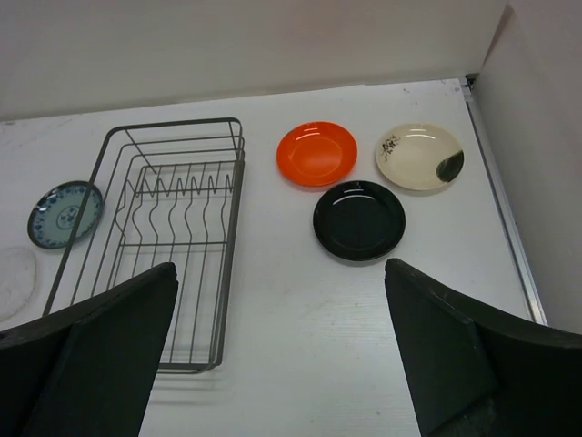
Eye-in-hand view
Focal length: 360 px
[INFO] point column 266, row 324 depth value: 547 mm.
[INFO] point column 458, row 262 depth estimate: 556 mm.
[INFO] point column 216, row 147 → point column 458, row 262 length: 493 mm.
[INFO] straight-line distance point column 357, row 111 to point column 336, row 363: 482 mm.
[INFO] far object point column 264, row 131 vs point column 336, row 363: Point column 264, row 131.
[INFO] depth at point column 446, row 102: 712 mm.
